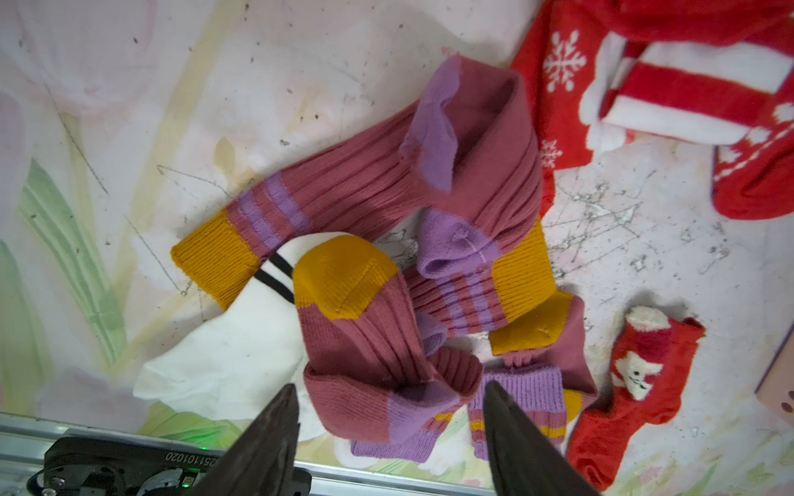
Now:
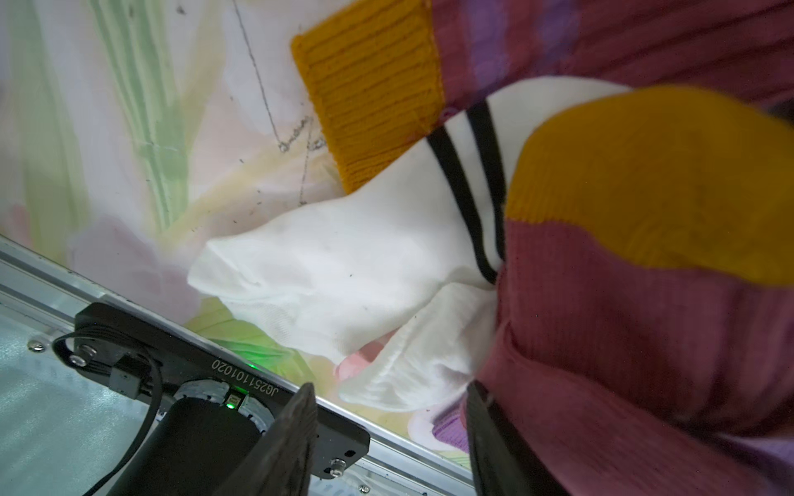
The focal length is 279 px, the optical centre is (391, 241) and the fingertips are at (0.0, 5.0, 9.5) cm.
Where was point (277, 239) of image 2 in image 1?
[190, 348]
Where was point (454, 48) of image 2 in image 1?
[251, 237]
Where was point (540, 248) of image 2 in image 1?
[312, 318]
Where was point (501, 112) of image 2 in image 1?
[287, 255]
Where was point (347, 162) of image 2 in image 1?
[219, 295]
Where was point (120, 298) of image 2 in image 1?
[82, 427]
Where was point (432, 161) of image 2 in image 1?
[261, 284]
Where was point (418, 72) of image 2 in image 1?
[239, 249]
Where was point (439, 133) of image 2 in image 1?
[259, 271]
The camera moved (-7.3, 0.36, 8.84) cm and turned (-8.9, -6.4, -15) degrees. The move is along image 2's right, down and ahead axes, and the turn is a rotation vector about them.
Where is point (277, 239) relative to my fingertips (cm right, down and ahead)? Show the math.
Same point in image 1: (190, 348)
Lens distortion: small
Without the rotation = (190, 348) rotated by (8.9, 6.4, 15) degrees = (226, 250)
Shift in x = 226 - 277 = -51 px
Pixels from centre = 226 - 391 = -165 px
Depth = (focal length * move right - pixels from centre * move ahead) / shift = (279 * (-7.3) - (-165) * 8.84) / (-51) = (-2036.7 - (-1458.6)) / (-51) = -578.1 / (-51) = 11.3 cm
Right of the camera = (x - centre x) * depth / focal length = (277 - 391) * 11.3 / 279 = -4.6 cm
Down from the camera = (y - centre y) * depth / focal length = (239 - 241) * 11.3 / 279 = -0.1 cm
From the fingertips = (right, down, depth) - fingertips = (-4.6, -0.1, 11.3) - (0.0, 5.0, 9.5) = (-4.6, -5.1, 1.8) cm
Would the fingertips close on that exact spot? no
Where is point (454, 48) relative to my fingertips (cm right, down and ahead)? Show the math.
Same point in image 1: (251, 237)
Lens distortion: small
Without the rotation = (251, 237) rotated by (8.9, 6.4, 15) degrees = (296, 163)
Shift in x = 296 - 454 = -158 px
Pixels from centre = 296 - 391 = -95 px
Depth = (focal length * move right - pixels from centre * move ahead) / shift = (279 * (-7.3) - (-95) * 8.84) / (-158) = (-2036.7 - (-839.8)) / (-158) = -1196.9 / (-158) = 7.6 cm
Right of the camera ≈ 1.7 cm
Down from the camera ≈ -4.9 cm
From the fingertips = (right, down, depth) - fingertips = (1.7, -4.9, 7.6) - (0.0, 5.0, 9.5) = (1.7, -9.9, -1.9) cm
Would the fingertips close on that exact spot? no
